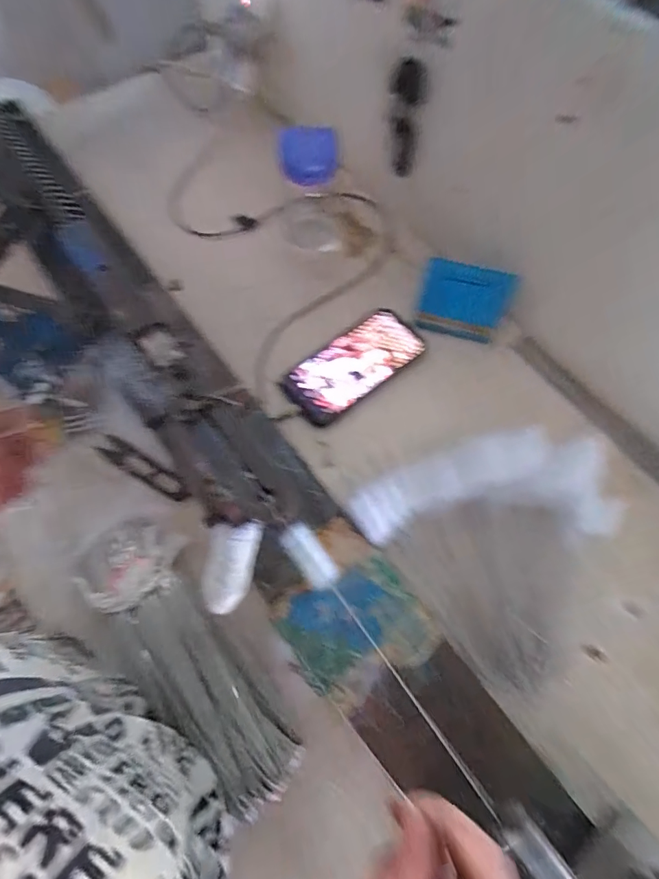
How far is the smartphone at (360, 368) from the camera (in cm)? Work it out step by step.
Opposite edges: (298, 413), (411, 327)
Real size parallel to the image plane ≈ 16.4 cm
Size in pixels = √((411 - 298)² + (413 - 327)²) = 142 px
Focal length ≈ 420 px
Distance = focal length × real size / size in pixels = 420 × 16.4 / 142 = 48.5 cm
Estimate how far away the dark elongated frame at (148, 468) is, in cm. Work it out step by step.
Opposite edges: (98, 441), (190, 498)
Real size parallel to the image plane ≈ 11.3 cm
Size in pixels = √((190 - 98)² + (498 - 441)²) = 108 px
Distance = focal length × real size / size in pixels = 420 × 11.3 / 108 = 43.9 cm
